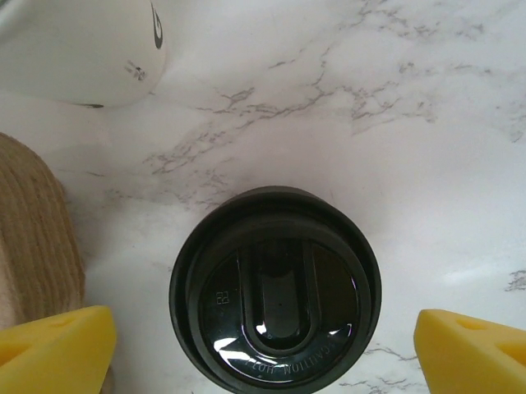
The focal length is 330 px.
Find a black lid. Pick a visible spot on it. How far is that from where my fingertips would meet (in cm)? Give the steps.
Where the fingertips would meet: pixel (264, 322), depth ≈ 9.3 cm
Black lid: pixel (276, 293), depth ≈ 13.0 cm
Forward = object depth − fingertip depth = 13.0 − 9.3 = 3.7 cm
Right of the fingertips ≈ 0.5 cm
Down from the fingertips ≈ 0.2 cm
Straight-line distance = √(forward² + right² + down²) = √(3.7² + 0.5² + 0.2²) = 3.7 cm
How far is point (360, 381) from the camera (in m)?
0.188
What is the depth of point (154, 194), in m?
0.181
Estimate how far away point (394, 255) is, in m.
0.183
